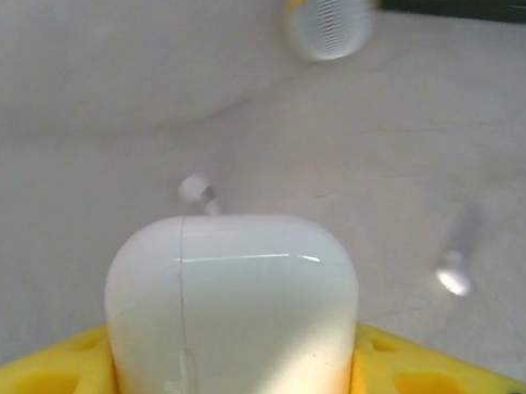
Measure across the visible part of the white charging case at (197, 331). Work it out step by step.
Physical size ≈ 4.0 cm
Edges: (110, 331), (354, 331)
Size in pixels = 354 - 110 = 244 px
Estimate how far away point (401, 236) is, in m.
0.281
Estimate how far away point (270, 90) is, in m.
0.279
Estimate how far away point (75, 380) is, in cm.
6.7
